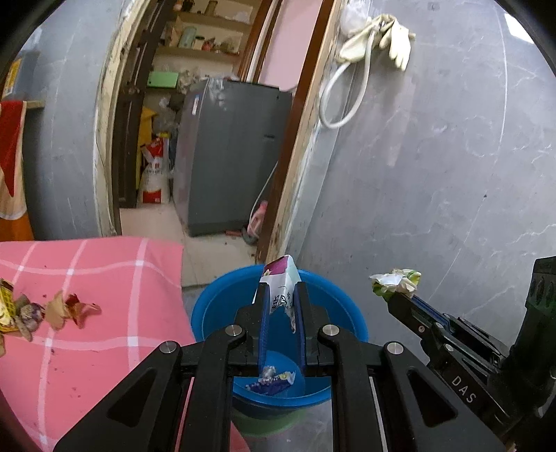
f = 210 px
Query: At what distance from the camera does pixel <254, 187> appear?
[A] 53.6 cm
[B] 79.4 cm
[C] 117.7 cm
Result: [C]
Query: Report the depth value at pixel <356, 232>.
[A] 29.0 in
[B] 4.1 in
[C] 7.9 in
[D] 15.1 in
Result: [A]
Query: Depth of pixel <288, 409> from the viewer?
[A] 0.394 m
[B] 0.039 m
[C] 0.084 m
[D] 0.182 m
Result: [D]
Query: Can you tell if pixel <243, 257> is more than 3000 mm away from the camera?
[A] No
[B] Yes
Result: [A]
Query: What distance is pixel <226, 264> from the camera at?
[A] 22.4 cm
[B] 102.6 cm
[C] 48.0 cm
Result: [B]
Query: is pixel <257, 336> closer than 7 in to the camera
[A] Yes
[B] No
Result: [A]
